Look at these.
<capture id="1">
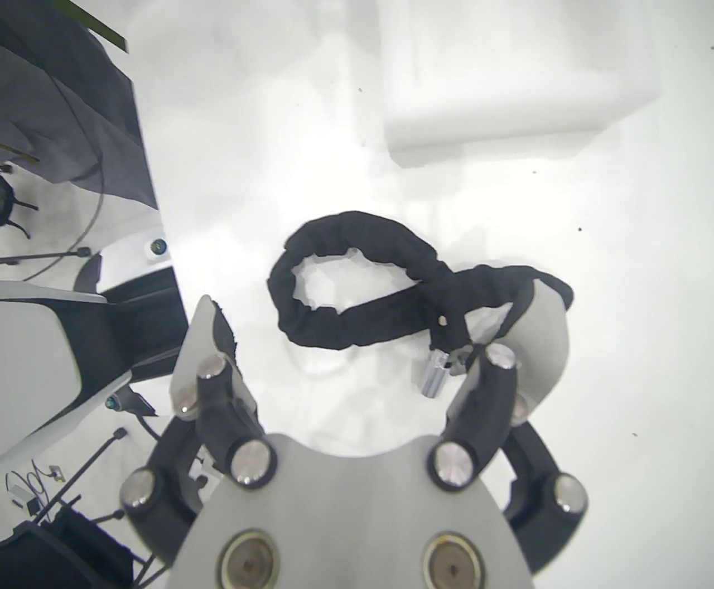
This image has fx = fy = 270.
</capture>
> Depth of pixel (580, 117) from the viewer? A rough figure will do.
0.16 metres
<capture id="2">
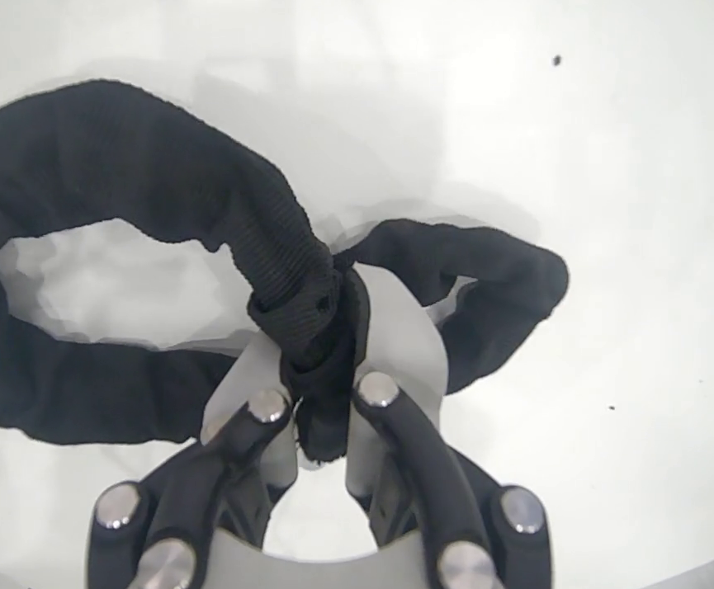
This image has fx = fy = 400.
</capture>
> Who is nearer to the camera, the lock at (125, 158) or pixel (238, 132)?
the lock at (125, 158)
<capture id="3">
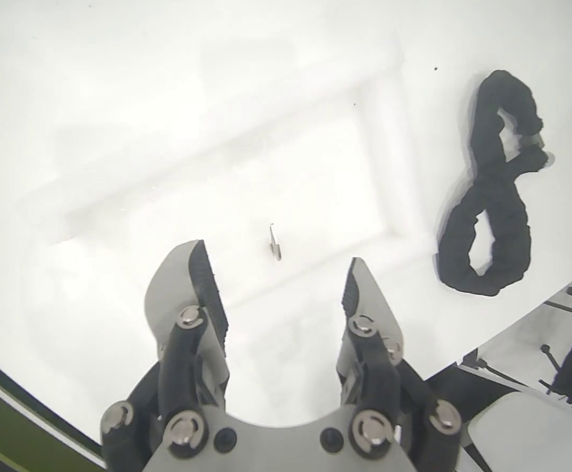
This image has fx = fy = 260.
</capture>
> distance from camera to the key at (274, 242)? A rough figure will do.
0.22 metres
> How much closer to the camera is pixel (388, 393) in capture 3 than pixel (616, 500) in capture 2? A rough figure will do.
0.20 metres
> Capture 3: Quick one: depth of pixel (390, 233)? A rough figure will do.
0.25 metres
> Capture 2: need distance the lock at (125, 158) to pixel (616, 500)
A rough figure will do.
0.34 metres
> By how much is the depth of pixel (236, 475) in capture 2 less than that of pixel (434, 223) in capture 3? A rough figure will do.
0.19 metres
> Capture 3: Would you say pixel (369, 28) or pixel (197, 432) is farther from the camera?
pixel (369, 28)
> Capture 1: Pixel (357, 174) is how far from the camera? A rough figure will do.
0.21 metres
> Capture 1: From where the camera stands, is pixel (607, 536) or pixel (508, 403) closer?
pixel (508, 403)
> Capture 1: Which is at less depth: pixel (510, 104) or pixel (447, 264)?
pixel (510, 104)
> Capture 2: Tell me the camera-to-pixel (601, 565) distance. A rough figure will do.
0.33 metres
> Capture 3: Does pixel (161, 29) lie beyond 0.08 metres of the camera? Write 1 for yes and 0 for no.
1
